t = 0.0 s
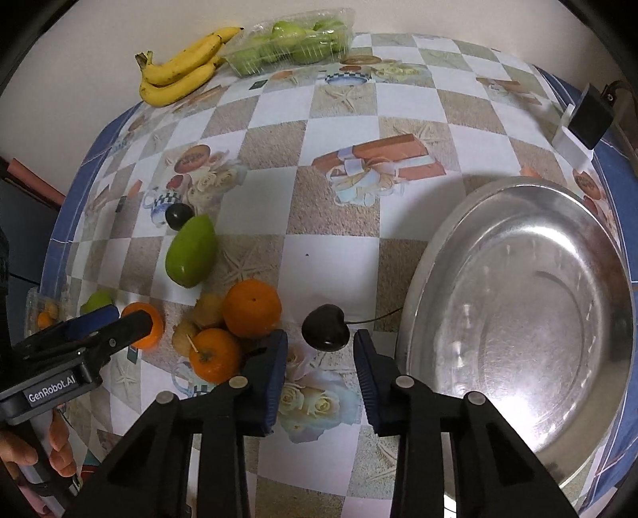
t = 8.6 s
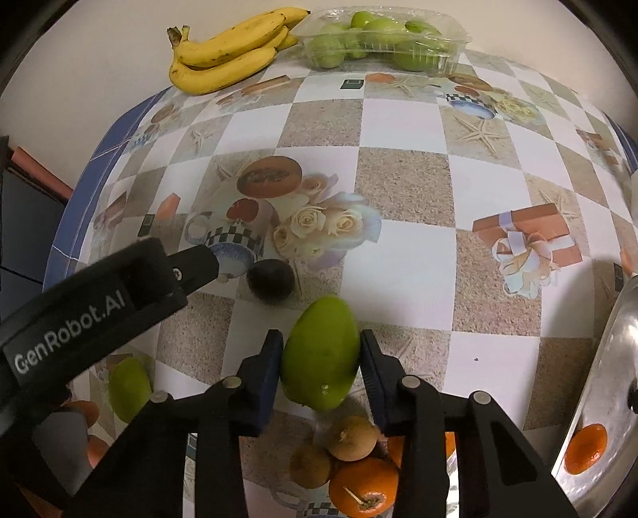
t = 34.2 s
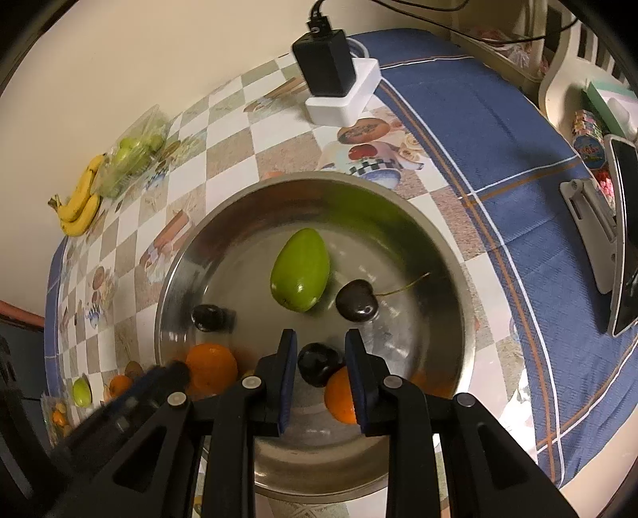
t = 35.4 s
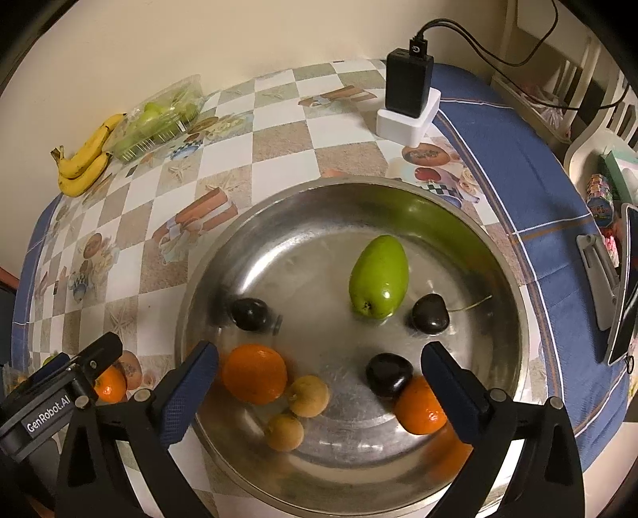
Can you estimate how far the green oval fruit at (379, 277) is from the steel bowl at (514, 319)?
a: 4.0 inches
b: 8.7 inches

a

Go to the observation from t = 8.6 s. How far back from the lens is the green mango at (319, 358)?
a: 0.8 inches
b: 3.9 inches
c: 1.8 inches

b

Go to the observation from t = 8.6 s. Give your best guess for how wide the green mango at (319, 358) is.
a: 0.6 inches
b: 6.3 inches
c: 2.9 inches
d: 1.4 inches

d

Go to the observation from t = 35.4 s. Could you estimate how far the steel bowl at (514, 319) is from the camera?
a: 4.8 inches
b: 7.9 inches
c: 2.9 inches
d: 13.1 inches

a

